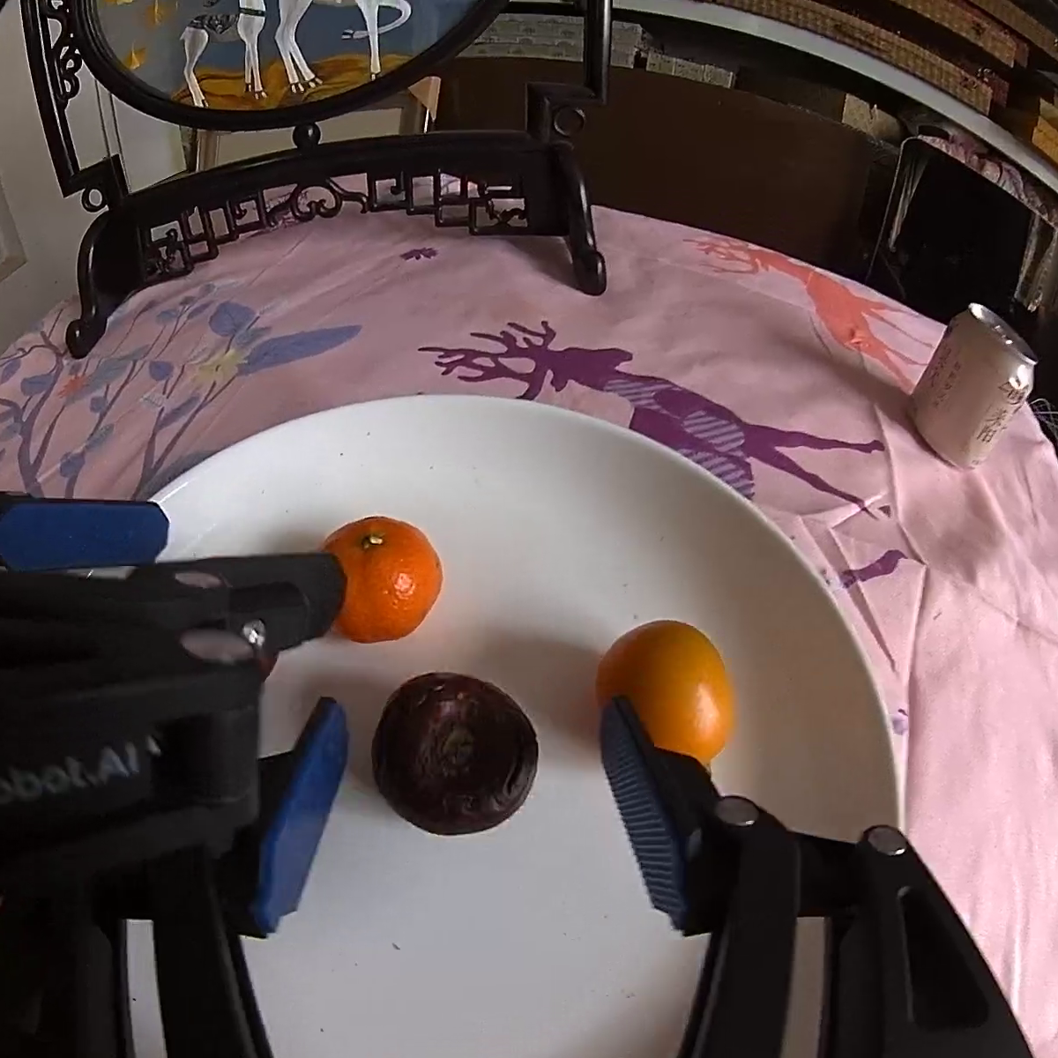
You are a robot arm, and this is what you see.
Edge to edge, how wide is the dark wrinkled fruit?
(a) 4.1 centimeters (b) 2.3 centimeters

a

Find the distance between the dark wrinkled fruit and the camera.
(a) 17.9 centimeters (b) 12.5 centimeters

b

